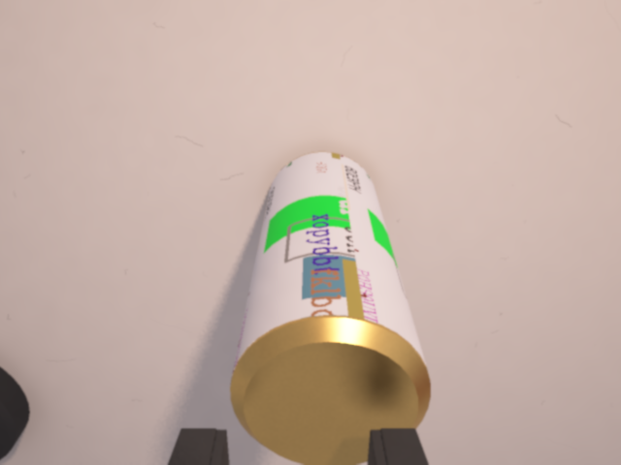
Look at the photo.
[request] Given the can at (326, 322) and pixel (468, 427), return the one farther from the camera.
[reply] Pixel (468, 427)
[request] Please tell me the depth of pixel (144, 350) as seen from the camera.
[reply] 29.1 cm
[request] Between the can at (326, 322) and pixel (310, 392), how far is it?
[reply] 2.0 cm
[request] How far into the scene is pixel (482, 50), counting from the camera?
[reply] 21.2 cm
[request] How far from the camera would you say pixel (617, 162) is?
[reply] 23.5 cm
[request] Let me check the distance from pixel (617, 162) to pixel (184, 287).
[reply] 22.7 cm
